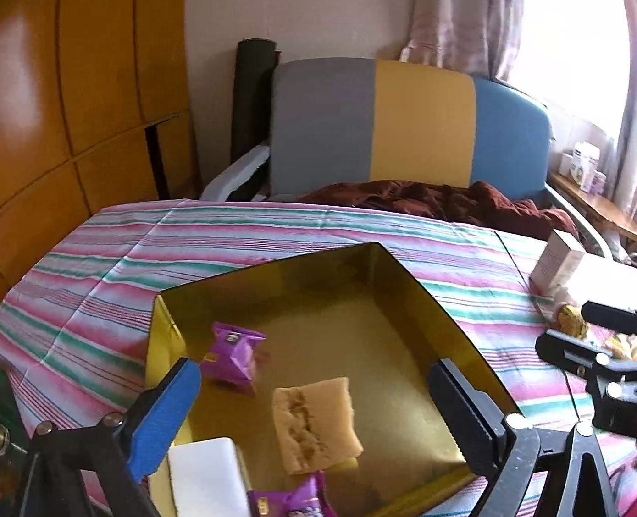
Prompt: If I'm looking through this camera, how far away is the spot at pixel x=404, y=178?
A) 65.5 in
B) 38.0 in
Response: B) 38.0 in

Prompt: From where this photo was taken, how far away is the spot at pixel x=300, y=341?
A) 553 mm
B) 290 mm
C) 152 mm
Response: B) 290 mm

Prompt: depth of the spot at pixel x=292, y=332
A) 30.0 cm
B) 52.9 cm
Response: A) 30.0 cm

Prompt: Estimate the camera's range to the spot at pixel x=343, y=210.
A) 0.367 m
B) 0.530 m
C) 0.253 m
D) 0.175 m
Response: B) 0.530 m

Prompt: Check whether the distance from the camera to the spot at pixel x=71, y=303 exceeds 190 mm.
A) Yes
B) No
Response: A) Yes

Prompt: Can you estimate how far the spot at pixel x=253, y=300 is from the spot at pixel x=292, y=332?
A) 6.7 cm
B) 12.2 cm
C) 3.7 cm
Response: A) 6.7 cm

